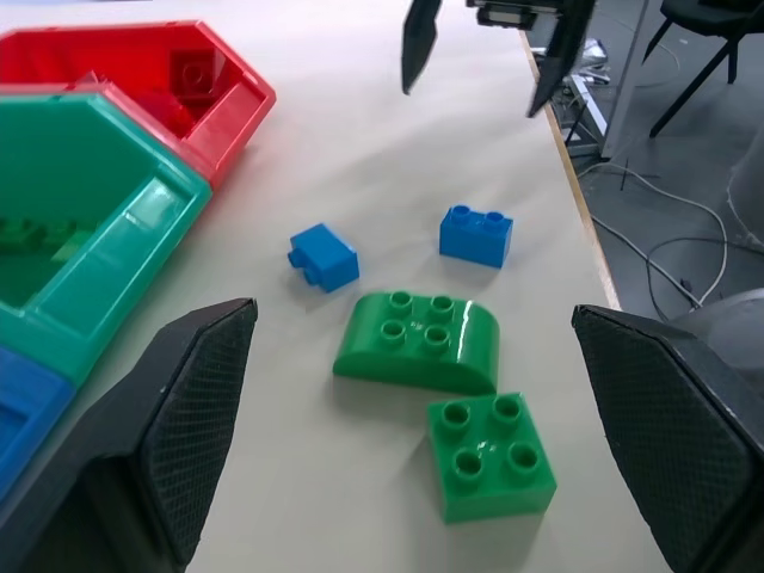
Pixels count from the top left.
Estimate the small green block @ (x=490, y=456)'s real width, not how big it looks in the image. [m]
Around 0.033 metres
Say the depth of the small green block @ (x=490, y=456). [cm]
Around 14.4 centimetres
